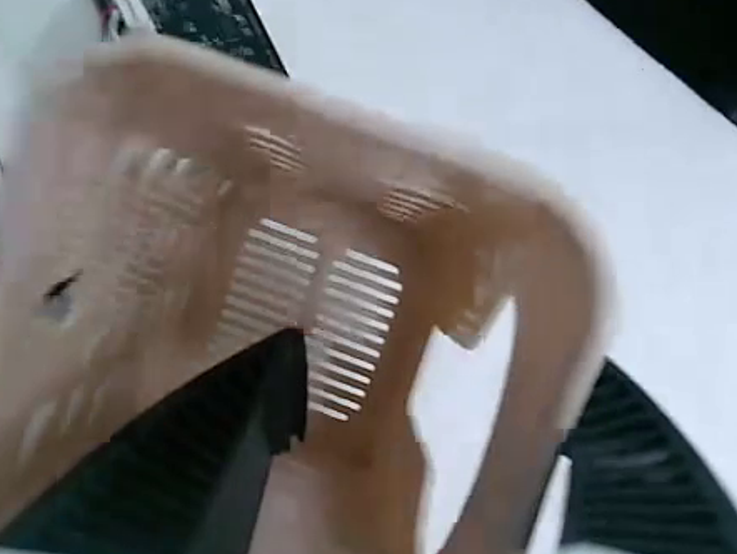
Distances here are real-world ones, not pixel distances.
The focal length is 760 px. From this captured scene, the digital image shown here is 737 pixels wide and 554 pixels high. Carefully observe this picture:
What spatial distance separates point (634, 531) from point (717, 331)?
28.2 centimetres

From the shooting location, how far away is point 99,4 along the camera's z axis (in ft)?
0.979

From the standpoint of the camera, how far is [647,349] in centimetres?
33.2

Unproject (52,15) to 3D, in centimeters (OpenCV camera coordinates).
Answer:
(-12.8, -10.6, 29.3)

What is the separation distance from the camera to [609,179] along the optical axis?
34.2cm

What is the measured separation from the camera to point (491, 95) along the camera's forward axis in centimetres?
33.4

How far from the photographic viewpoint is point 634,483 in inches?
3.77

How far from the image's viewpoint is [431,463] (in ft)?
0.973

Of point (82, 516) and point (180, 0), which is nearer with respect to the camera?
point (82, 516)

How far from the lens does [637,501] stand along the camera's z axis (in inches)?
3.65

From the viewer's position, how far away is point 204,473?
0.322 feet

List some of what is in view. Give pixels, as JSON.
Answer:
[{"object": "basket", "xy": [289, 214]}]

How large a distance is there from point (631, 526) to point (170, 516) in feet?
0.171

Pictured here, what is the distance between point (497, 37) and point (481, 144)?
0.173 ft

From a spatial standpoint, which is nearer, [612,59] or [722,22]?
[612,59]

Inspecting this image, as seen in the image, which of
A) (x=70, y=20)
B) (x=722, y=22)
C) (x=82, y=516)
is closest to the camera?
(x=82, y=516)

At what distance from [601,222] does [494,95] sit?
7.2cm

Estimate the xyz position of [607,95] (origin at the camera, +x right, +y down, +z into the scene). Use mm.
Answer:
(109, -83, 350)
